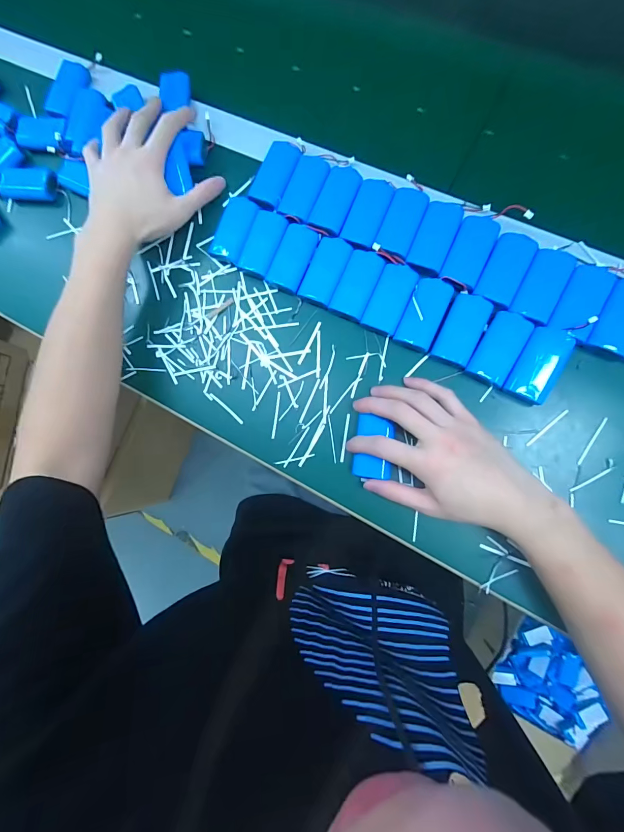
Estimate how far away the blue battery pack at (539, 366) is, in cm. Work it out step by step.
Endpoints: (559, 330), (521, 399)
Physical span ~ 7.5 cm
Span in the image = sqrt((559 - 521)**2 + (399 - 330)**2) = 79 px
Focal length ~ 370 px
Depth = focal length * physical span / span in the image = 370 * 7.5 / 79 = 35.1 cm
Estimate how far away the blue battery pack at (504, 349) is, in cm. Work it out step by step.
Endpoints: (518, 314), (481, 380)
Physical span ~ 7.3 cm
Span in the image = sqrt((518 - 481)**2 + (380 - 314)**2) = 76 px
Depth = focal length * physical span / span in the image = 370 * 7.3 / 76 = 35.5 cm
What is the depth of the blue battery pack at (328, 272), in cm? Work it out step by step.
Endpoints: (339, 238), (311, 302)
Physical span ~ 7.3 cm
Span in the image = sqrt((339 - 311)**2 + (302 - 238)**2) = 70 px
Depth = focal length * physical span / span in the image = 370 * 7.3 / 70 = 38.6 cm
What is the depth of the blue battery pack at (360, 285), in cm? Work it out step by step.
Endpoints: (372, 252), (342, 316)
Physical span ~ 7.3 cm
Span in the image = sqrt((372 - 342)**2 + (316 - 252)**2) = 71 px
Depth = focal length * physical span / span in the image = 370 * 7.3 / 71 = 38.0 cm
